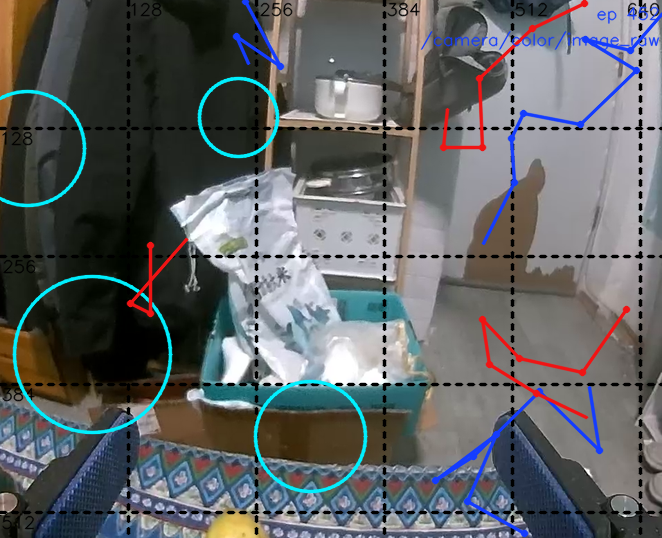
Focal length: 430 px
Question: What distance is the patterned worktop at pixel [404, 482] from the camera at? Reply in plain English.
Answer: Roughly 42.6 centimeters from the viewpoint.

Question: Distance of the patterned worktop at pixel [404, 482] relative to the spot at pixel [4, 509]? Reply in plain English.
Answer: Roughly 44.1 centimeters in a straight line.

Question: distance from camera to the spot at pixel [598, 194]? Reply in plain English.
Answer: Roughly 158.9 centimeters.

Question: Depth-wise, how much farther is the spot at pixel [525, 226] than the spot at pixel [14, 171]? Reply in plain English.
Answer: The gap is 105.2 centimeters.

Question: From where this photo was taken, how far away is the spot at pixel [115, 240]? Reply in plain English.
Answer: That's 65.5 centimeters.

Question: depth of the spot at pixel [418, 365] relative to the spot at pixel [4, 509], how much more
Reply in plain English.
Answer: Roughly 58.5 centimeters farther from the camera.

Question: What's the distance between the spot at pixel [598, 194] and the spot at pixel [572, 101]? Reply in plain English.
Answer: I'd say 42.6 centimeters.

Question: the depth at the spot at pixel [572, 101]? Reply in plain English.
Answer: The spot at pixel [572, 101] sits about 144.0 centimeters away.

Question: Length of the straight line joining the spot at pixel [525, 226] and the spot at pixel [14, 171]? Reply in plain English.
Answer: Roughly 175.8 centimeters.

